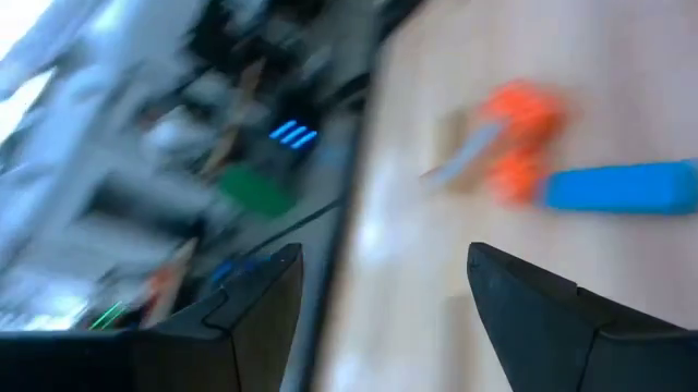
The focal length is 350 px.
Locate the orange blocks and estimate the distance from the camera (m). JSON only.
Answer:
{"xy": [521, 137], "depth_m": 0.261}

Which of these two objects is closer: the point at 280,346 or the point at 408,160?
the point at 280,346

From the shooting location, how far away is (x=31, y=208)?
8.852 ft

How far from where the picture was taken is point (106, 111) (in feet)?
9.43

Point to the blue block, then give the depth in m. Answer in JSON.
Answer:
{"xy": [622, 187], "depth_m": 0.193}

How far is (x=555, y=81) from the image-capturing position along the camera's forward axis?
279 mm

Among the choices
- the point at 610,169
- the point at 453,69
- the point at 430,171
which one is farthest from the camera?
the point at 453,69

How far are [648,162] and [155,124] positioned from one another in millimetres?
3439

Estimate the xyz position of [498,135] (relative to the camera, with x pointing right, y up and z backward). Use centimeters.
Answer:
(11.9, 5.1, -28.5)

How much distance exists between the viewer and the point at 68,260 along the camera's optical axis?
2809 millimetres

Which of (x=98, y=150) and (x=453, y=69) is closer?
(x=453, y=69)

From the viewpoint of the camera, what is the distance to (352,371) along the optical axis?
352 millimetres

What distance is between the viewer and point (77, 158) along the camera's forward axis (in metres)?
2.81

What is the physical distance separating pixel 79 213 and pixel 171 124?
1.03 m

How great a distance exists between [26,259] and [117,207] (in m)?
0.71

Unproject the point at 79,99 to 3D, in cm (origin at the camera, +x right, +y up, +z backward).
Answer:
(-218.3, 79.5, -279.1)

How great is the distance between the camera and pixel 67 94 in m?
2.76

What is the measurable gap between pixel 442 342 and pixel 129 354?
0.27 meters

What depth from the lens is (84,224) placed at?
2.85 meters
